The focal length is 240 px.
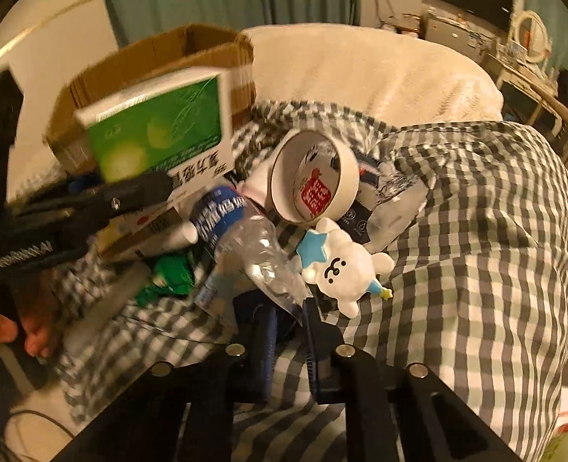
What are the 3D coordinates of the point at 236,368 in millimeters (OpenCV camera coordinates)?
(-16, 45, 70)

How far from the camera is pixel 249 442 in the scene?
91 millimetres

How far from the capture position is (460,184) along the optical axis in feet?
0.572

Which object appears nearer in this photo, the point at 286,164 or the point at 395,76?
the point at 286,164

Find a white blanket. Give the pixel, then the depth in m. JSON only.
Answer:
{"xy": [367, 72], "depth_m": 0.353}

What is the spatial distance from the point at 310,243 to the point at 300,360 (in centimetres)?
8.5

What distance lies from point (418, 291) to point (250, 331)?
0.107 meters

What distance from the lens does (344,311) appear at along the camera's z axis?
16.3cm

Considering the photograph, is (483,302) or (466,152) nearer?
(483,302)

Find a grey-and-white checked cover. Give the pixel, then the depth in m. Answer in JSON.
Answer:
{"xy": [465, 221], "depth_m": 0.160}

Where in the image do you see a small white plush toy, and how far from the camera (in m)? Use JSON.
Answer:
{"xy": [340, 268], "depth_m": 0.161}

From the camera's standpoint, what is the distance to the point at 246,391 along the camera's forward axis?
61 millimetres

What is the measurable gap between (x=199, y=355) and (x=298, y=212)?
160mm

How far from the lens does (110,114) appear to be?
0.291 feet

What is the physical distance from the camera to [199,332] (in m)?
0.174

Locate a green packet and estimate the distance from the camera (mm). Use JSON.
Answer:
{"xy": [171, 272], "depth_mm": 201}

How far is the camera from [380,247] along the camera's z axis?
186 mm

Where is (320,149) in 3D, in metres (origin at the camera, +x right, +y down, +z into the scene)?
(0.034, -0.077, 0.219)

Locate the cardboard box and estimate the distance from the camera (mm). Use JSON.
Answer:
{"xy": [152, 56], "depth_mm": 314}

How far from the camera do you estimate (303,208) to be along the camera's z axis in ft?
0.772

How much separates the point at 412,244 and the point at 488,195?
0.083 meters

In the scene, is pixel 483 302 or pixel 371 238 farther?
pixel 371 238

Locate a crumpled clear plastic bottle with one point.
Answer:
[250, 252]
